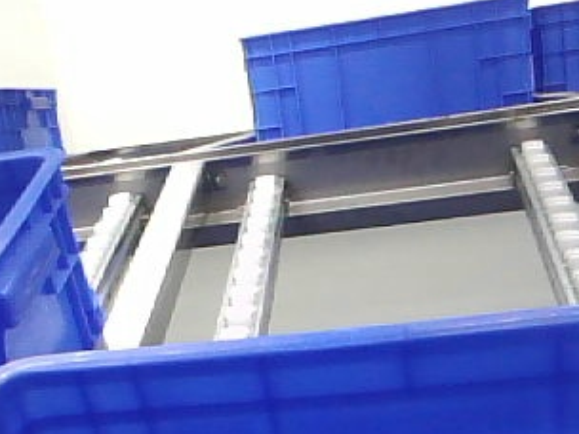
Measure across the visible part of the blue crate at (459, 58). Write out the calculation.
Real size ≈ 42.0 cm
Edges: (251, 90), (528, 47)
Apparent size = √((528 − 251)² + (90 − 47)²) = 280 px
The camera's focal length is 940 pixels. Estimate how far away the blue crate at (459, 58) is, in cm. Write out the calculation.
Depth = focal length × real size ÷ apparent size = 940 × 42.0 ÷ 280 = 141.0 cm
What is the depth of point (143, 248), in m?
0.956
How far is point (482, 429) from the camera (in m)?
0.465
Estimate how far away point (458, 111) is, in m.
1.441
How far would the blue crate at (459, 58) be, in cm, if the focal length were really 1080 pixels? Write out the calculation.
Depth = focal length × real size ÷ apparent size = 1080 × 42.0 ÷ 280 = 162.0 cm
